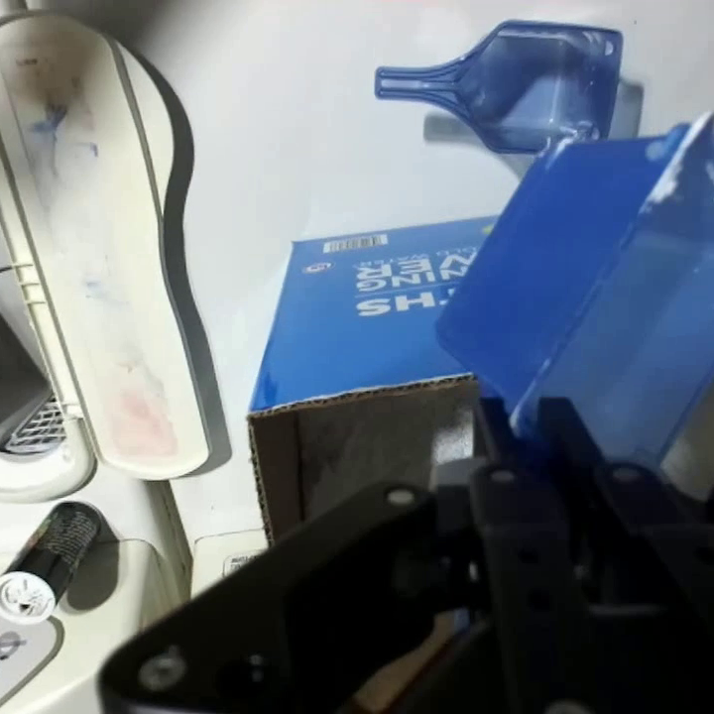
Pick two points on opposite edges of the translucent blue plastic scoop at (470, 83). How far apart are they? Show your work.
True span ~ 13.3 cm
Edges: (376, 76), (614, 94)
Apparent span = sqrt((614 - 376)**2 + (94 - 76)**2) = 239 px
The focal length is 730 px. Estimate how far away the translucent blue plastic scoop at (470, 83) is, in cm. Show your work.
Depth = focal length * true span / apparent span = 730 * 13.3 / 239 = 40.6 cm
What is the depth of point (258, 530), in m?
0.58
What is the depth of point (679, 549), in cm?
10.0
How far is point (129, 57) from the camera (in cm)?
40.8
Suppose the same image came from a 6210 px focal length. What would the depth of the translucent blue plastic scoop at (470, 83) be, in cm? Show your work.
Depth = focal length * true span / apparent span = 6210 * 13.3 / 239 = 345.6 cm
